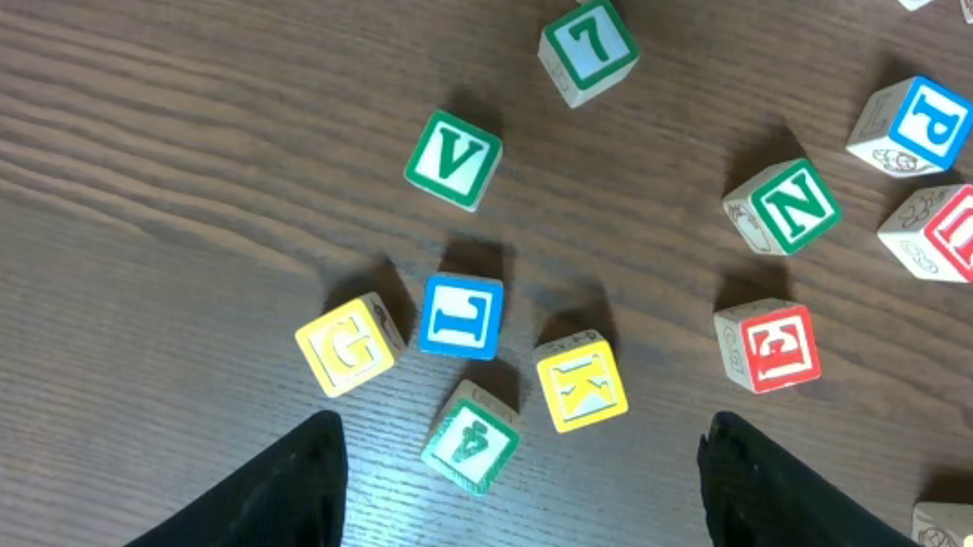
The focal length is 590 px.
[request] For the green-faced cube at (784,210) to have a smaller x coordinate than the block at (591,53), which way must the x-axis increase across the image: left or right?
[reply] left
[request] If a reach ended at the block at (591,53) instead of the yellow-faced cube at (352,343), which way must the arm go to fix it, right or left?
[reply] left
[request] Dragging the green-faced cube at (784,210) to the left in the image: toward the centre or away from the centre?
[reply] toward the centre
